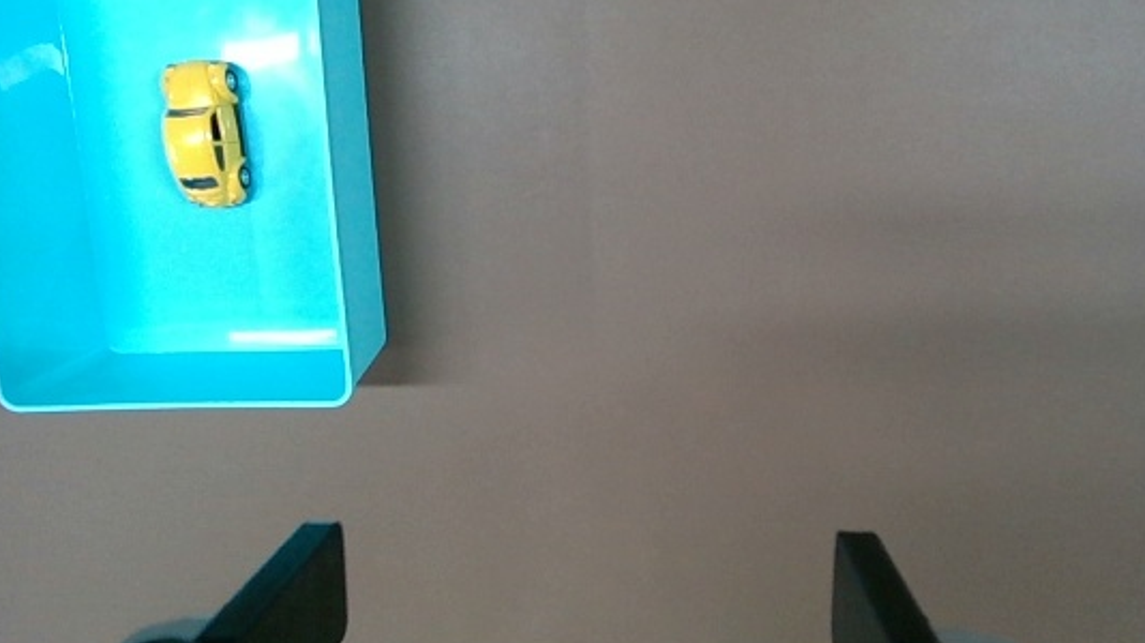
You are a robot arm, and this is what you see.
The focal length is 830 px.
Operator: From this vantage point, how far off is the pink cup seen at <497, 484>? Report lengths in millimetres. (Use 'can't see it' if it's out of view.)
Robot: can't see it
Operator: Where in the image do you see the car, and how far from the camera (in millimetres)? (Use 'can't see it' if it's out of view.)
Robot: <204, 133>, 569 millimeters
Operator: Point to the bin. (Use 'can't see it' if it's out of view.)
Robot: <365, 168>
